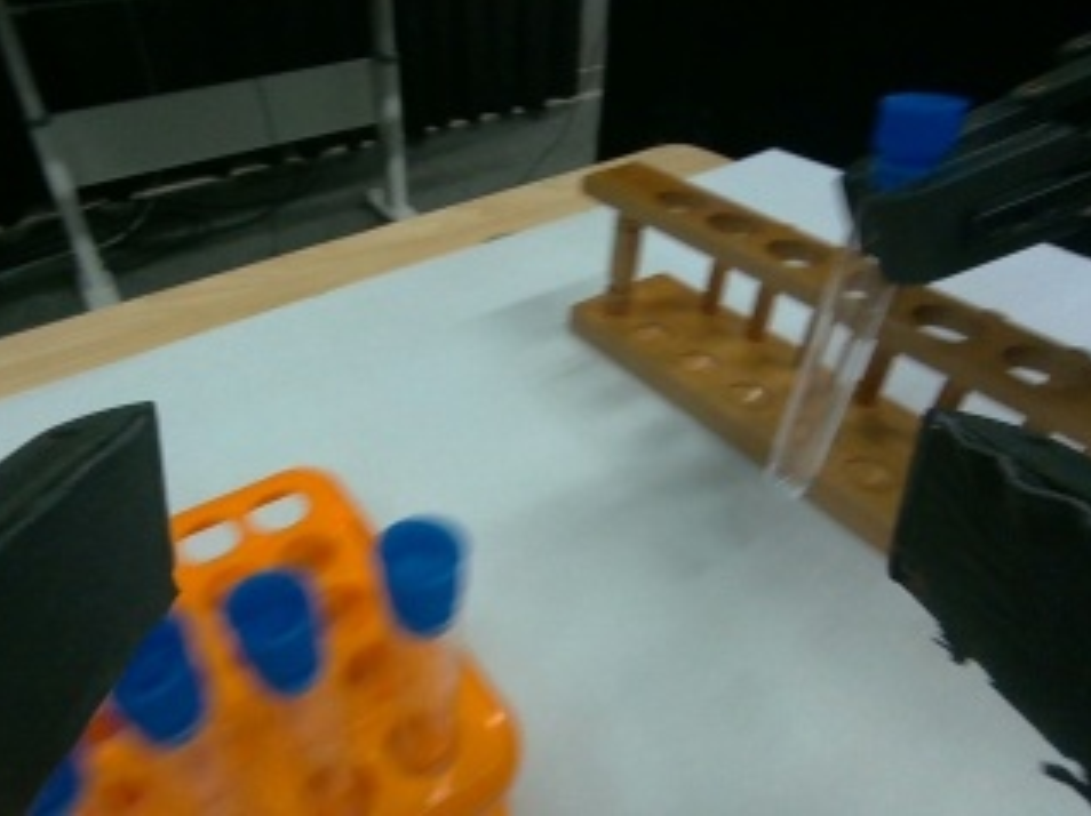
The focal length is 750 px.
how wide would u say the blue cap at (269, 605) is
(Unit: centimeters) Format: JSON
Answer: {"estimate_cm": 1.2}
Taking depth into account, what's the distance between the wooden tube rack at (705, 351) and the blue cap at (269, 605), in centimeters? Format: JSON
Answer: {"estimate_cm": 28.1}
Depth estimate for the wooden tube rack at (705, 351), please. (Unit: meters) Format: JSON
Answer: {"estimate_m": 0.355}
